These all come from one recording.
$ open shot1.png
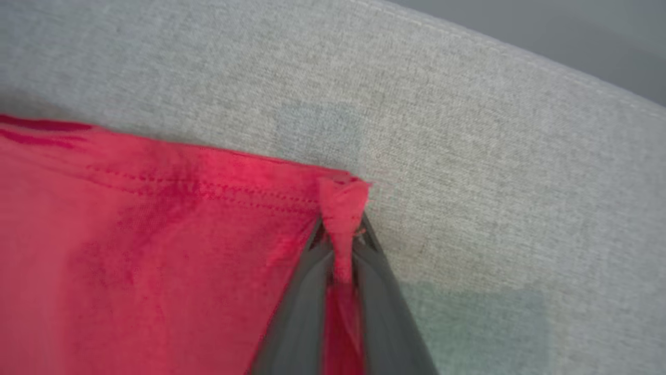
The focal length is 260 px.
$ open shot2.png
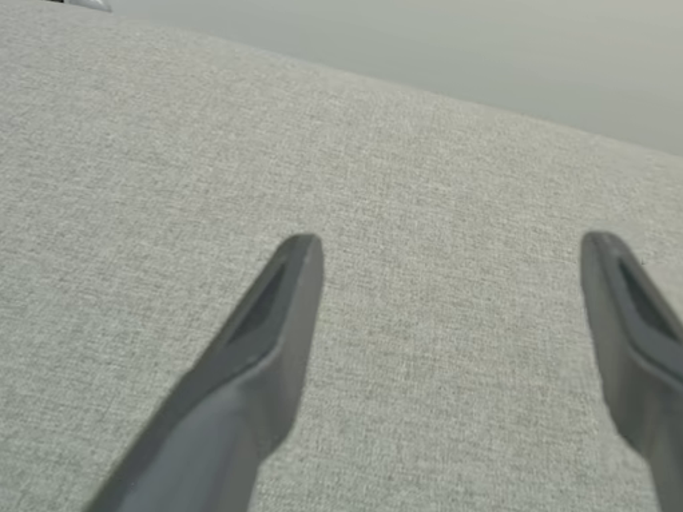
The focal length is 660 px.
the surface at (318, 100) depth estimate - 35.9 centimetres
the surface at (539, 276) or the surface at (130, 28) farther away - The surface at (130, 28)
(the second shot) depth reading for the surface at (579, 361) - 23.6 centimetres
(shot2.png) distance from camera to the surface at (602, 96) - 60.6 centimetres
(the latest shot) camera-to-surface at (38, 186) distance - 26.6 centimetres
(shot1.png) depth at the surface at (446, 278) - 8.8 centimetres
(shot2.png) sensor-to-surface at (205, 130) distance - 31.1 centimetres
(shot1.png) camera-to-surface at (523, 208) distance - 9.0 centimetres
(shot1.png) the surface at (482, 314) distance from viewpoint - 8.7 centimetres
